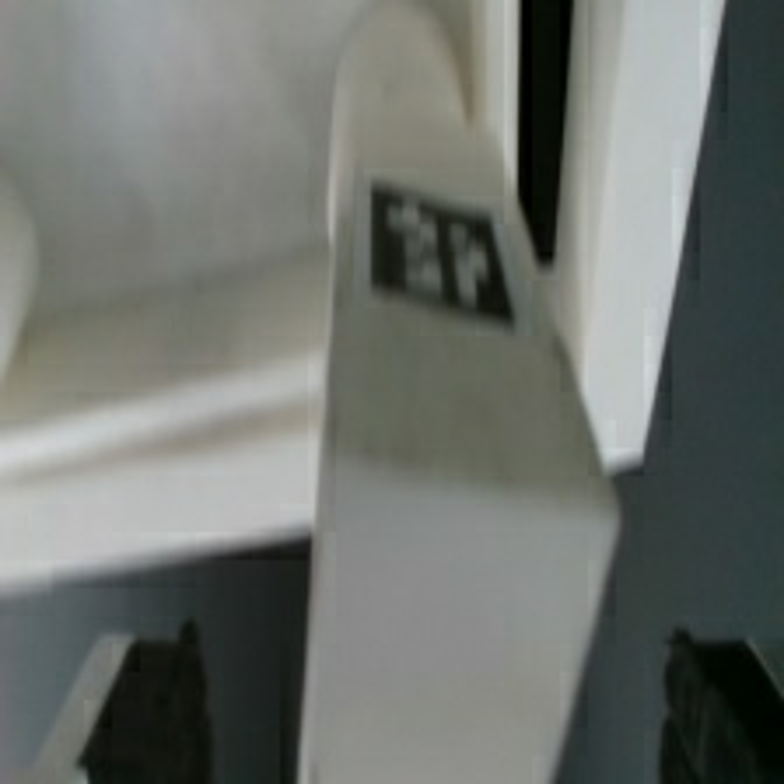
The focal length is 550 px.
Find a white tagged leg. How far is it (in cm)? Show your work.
Position in the image: (449, 421)
Edges: (330, 390), (578, 402)
Apparent span = sqrt((578 - 330)**2 + (402 - 390)**2) = 248 px
Actual span ~ 3.0 cm
Depth = focal length * actual span / apparent span = 550 * 3.0 / 248 = 6.7 cm
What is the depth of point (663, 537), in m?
0.220
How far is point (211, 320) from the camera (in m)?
0.161
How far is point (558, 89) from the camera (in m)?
0.148
